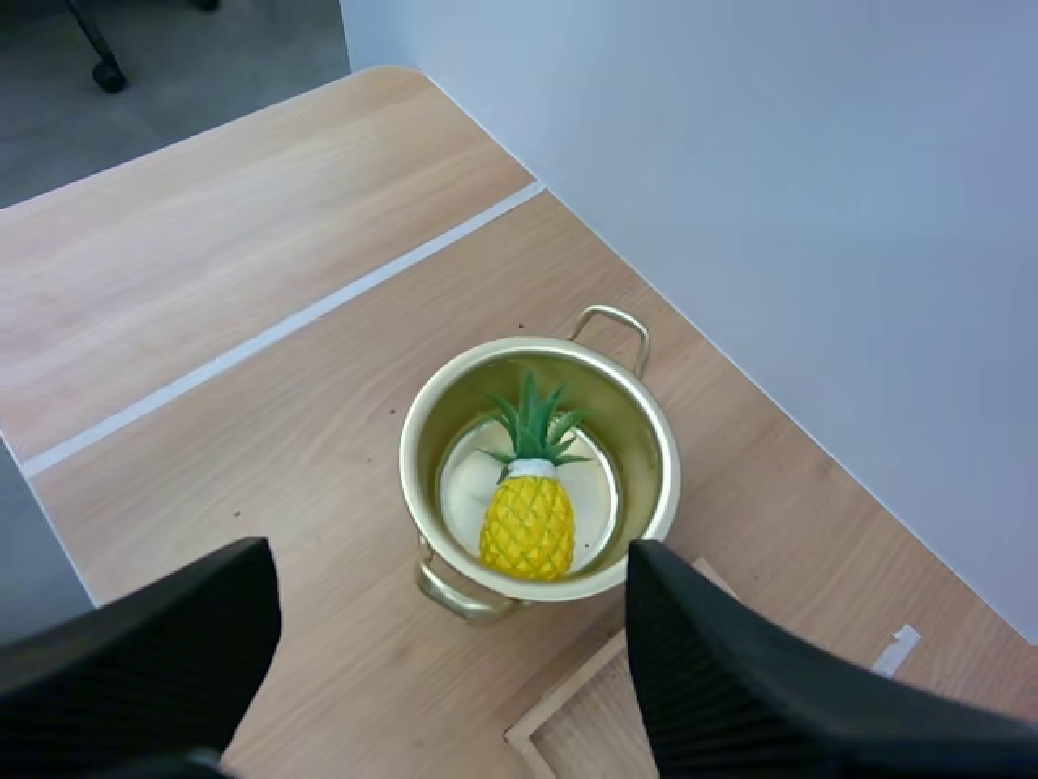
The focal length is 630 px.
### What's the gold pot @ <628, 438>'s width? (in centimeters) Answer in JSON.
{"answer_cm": 16.1}

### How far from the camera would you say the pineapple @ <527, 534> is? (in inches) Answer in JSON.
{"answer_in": 14.0}

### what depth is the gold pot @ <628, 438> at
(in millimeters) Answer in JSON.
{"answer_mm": 408}

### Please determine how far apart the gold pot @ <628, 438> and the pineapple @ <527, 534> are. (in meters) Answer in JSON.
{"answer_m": 0.097}

